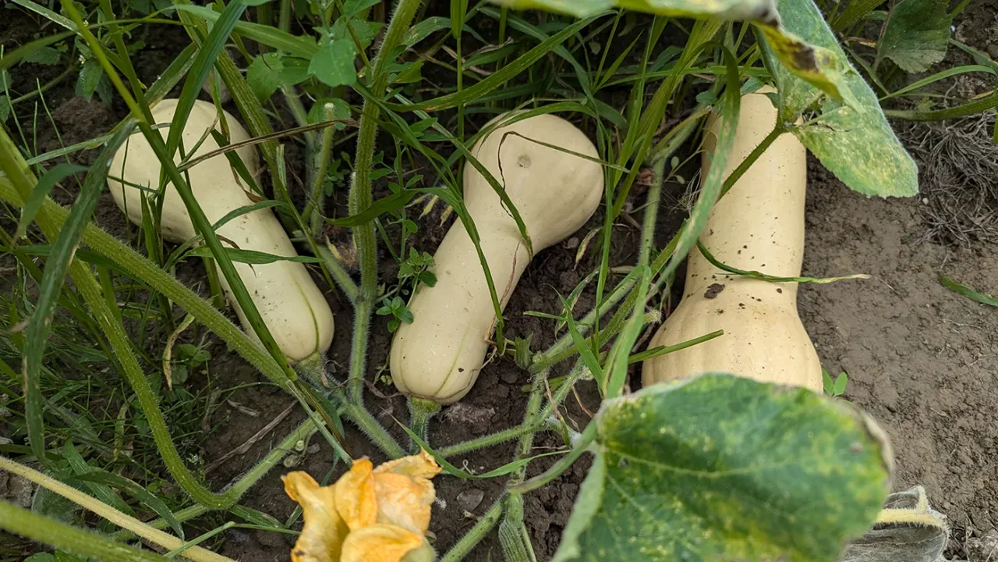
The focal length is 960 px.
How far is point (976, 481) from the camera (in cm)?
74.2
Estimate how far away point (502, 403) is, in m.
0.753
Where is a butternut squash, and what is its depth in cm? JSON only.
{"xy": [755, 248], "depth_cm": 75.0}
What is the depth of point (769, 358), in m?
0.692
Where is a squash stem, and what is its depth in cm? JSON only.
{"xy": [241, 482], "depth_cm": 65.9}
